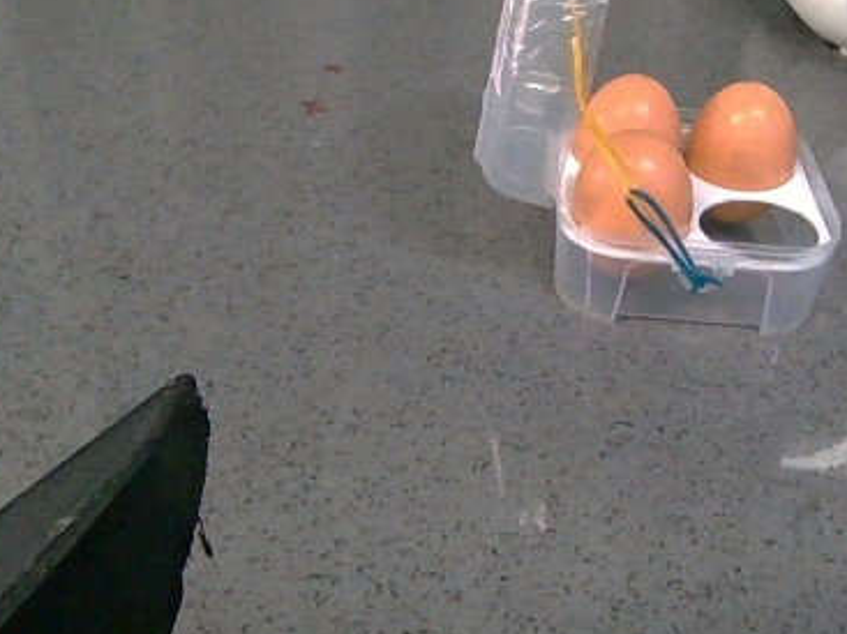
Q: Do I correct left or right to get aligned with the box at 686,284? Return JSON.
A: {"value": "right"}
Q: Determine if the end effector, advanced 10 cm along its pointing direction, would still be short of the box at 686,284. Return JSON.
A: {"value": true}
